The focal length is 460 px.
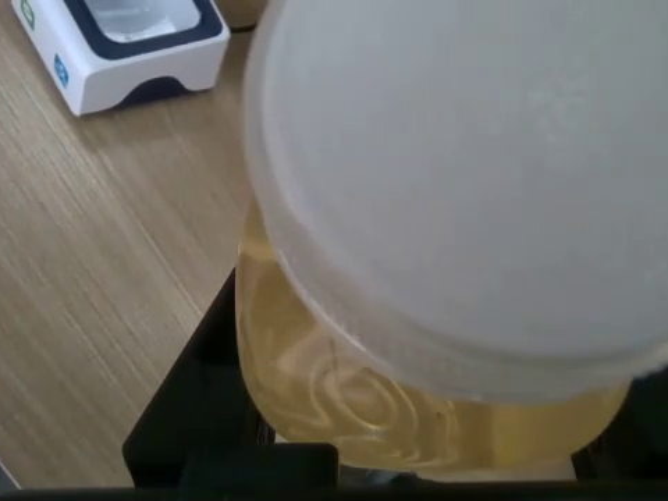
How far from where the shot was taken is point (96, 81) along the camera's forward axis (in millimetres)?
295

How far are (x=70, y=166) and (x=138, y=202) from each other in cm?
4.7

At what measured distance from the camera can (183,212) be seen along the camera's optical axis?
34.3cm

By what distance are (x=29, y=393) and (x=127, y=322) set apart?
0.06m

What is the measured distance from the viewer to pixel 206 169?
36.2cm

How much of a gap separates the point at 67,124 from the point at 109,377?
0.571 ft

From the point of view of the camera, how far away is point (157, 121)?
35.4 centimetres

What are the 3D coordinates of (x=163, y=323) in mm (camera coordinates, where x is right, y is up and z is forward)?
(-115, -49, 315)

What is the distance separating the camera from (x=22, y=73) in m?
0.32

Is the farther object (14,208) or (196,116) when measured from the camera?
(196,116)

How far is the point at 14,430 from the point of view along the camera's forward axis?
264 mm

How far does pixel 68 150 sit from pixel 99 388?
0.16 meters

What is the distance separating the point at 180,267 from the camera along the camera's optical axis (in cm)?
33.1

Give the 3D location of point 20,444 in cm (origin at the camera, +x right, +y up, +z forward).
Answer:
(-17.4, -10.8, 26.3)

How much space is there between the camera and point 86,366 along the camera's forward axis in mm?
288

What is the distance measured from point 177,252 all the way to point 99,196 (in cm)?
6.3

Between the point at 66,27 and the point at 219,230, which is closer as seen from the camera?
the point at 66,27

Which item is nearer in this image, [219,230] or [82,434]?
[82,434]

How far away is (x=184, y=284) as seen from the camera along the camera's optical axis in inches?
12.93

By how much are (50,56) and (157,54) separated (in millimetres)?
71

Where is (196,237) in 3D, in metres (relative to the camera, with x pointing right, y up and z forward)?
(-0.101, 0.010, 0.343)
